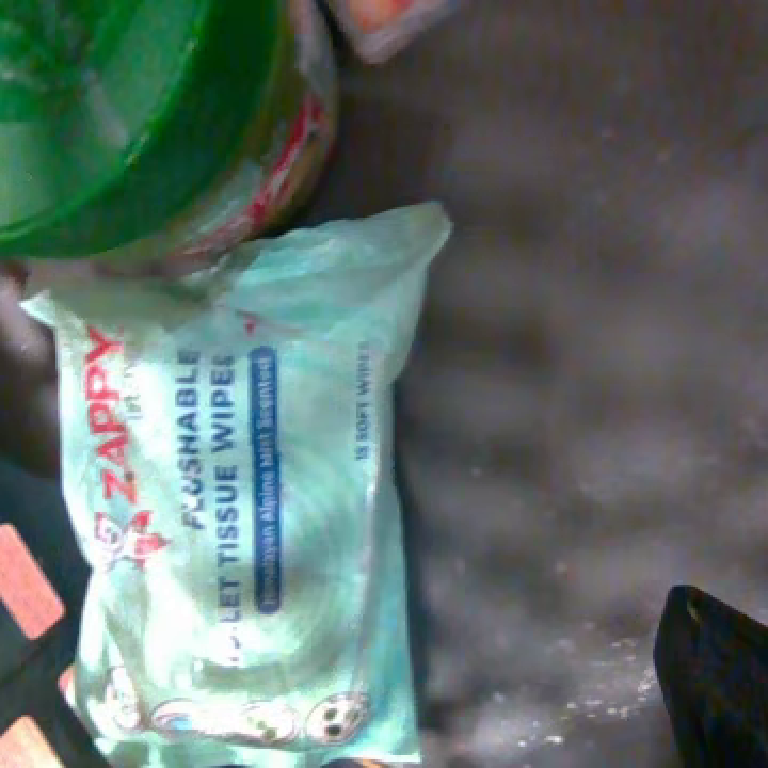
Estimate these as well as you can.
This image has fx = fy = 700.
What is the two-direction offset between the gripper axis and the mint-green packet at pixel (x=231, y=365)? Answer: left: 1.6 cm, up: 2.3 cm
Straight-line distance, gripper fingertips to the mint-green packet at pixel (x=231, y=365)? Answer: 4.6 cm
